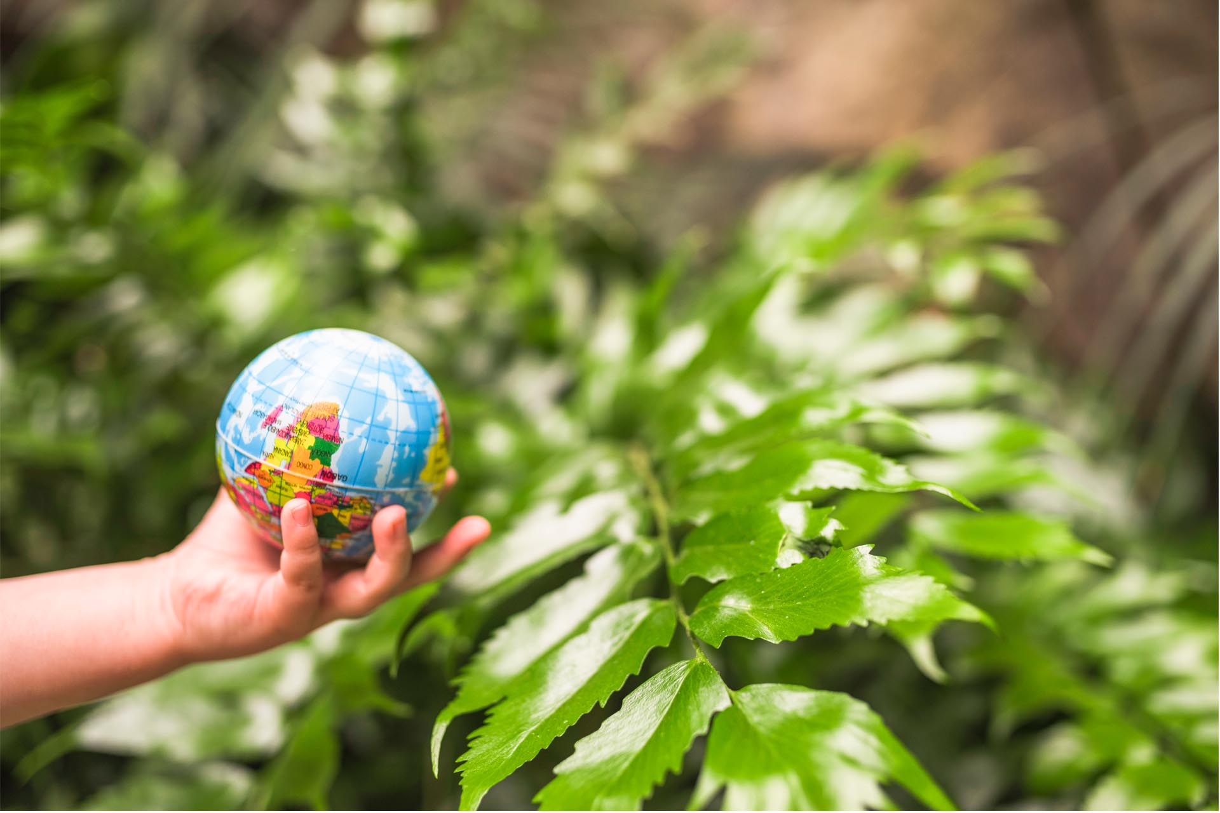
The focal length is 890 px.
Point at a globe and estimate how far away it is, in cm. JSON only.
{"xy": [333, 437], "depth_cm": 26.1}
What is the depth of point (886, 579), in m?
0.217
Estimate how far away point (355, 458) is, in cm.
26.2
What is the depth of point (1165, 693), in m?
0.382
